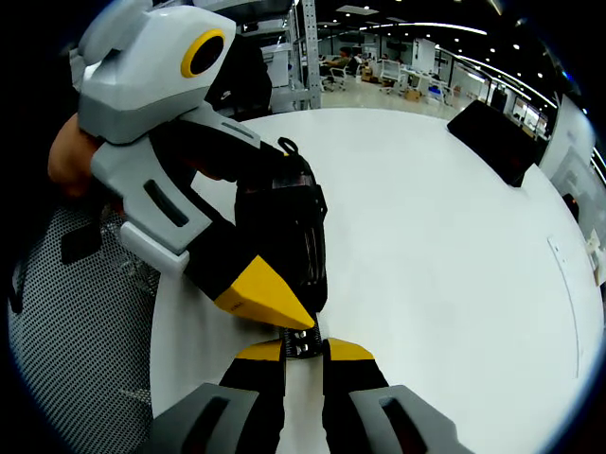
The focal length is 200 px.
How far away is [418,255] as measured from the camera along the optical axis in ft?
0.522

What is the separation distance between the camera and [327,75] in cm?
307.6

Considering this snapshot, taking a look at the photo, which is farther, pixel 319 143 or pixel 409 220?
pixel 319 143

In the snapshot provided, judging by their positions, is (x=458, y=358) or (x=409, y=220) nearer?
(x=458, y=358)

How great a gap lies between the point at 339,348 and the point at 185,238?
0.291 ft

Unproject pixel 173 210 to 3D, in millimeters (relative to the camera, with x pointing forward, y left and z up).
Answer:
(73, 56, 13)

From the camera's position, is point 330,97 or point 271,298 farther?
point 330,97

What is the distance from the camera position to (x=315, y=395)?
0.104 metres

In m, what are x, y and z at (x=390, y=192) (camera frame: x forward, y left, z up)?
(0.206, -0.096, 0.053)

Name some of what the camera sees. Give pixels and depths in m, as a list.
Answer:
- case (285, 237): 0.097 m

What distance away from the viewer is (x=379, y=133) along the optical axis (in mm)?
297

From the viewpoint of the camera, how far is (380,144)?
27.3 centimetres

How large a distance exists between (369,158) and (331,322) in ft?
0.705

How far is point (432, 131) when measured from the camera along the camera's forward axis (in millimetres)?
319

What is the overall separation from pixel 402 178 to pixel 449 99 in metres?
4.529

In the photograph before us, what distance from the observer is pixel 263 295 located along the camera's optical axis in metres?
0.085

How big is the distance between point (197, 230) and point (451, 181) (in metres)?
0.300

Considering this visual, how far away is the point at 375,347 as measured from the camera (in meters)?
0.120
